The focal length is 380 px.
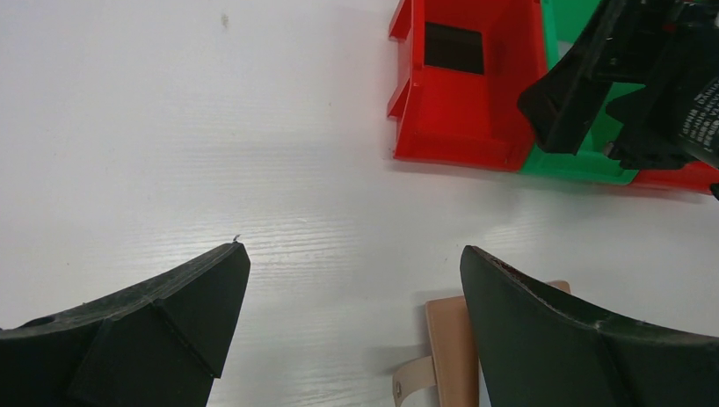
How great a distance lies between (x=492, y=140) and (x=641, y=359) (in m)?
0.302

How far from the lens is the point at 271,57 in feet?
1.165

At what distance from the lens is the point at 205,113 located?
1.081 ft

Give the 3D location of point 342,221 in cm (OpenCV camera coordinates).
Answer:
(-1.5, 1.6, 33.0)

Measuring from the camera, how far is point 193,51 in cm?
34.2

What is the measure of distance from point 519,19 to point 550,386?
36.8 centimetres

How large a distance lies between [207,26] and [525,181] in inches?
13.22

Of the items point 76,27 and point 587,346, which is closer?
point 587,346

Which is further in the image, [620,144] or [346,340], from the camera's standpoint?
[346,340]

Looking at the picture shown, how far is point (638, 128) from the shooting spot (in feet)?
0.702

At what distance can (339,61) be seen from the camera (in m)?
0.369

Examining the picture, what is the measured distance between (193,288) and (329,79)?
0.294 m

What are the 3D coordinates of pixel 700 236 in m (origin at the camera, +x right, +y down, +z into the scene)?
(0.372, 0.036, 0.406)

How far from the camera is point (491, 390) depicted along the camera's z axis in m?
0.110

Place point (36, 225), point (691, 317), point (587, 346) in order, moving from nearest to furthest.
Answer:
point (587, 346), point (36, 225), point (691, 317)

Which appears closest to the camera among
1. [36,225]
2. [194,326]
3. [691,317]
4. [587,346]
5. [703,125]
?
[587,346]

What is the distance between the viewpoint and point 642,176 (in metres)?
0.360

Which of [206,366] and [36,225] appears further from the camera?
[36,225]

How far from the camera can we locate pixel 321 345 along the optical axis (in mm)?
301

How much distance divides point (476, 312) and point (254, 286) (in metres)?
0.218

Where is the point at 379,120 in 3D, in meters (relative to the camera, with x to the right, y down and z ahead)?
(0.019, -0.078, 0.361)

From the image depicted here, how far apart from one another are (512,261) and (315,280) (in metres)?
0.184

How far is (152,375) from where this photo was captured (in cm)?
8.5
